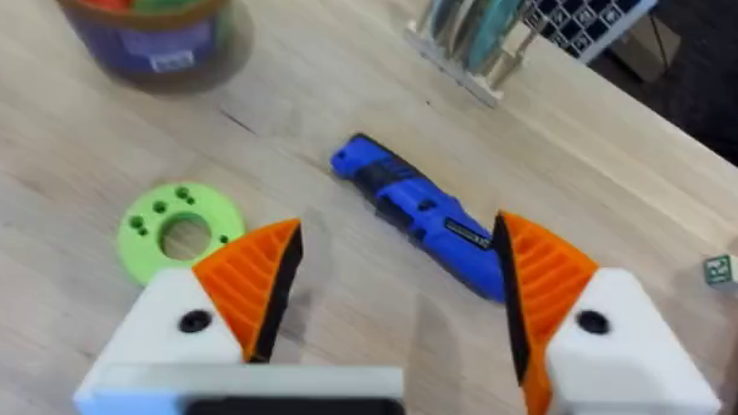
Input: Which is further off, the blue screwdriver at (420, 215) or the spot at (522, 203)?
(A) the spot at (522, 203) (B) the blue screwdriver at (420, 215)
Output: A
